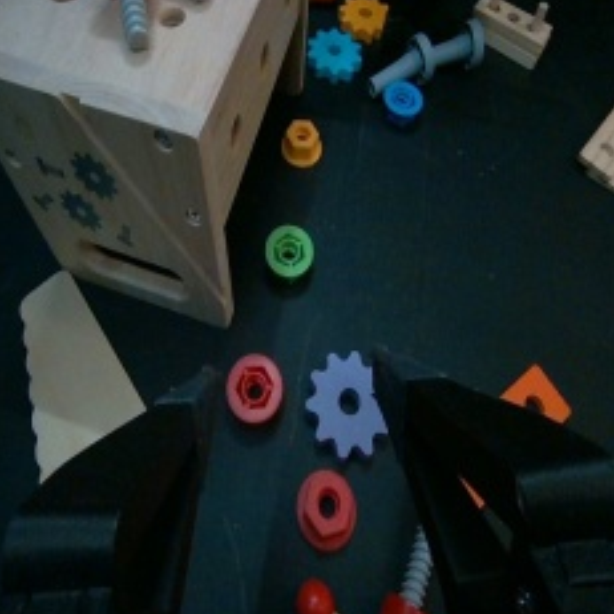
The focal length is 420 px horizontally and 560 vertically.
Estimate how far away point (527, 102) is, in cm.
35.2
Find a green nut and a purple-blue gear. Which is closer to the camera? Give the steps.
Green nut: at (288, 248), depth: about 28.0 cm
Purple-blue gear: at (349, 405), depth: about 24.7 cm
Compare the depths: 24.7 < 28.0
Closer: purple-blue gear
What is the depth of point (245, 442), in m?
0.238
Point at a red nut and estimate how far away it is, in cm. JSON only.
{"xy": [328, 511], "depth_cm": 22.4}
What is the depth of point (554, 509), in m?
0.072
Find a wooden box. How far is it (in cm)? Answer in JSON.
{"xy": [134, 102], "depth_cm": 16.8}
